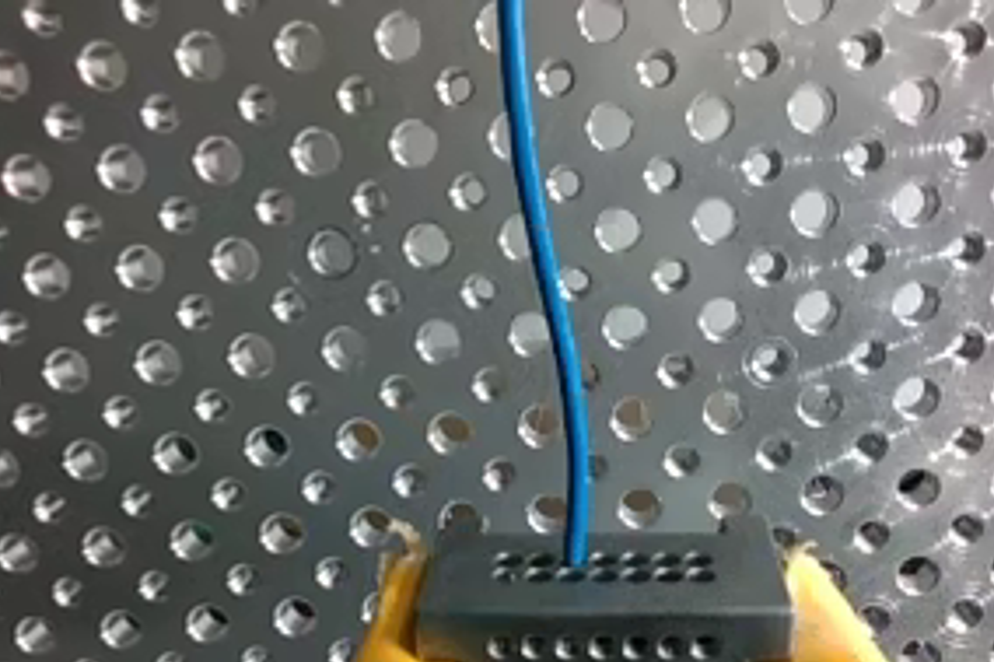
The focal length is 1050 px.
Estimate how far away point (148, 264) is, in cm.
22.2
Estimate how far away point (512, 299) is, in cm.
22.0
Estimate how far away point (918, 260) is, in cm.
21.7
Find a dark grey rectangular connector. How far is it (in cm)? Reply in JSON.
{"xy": [649, 625], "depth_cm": 11.1}
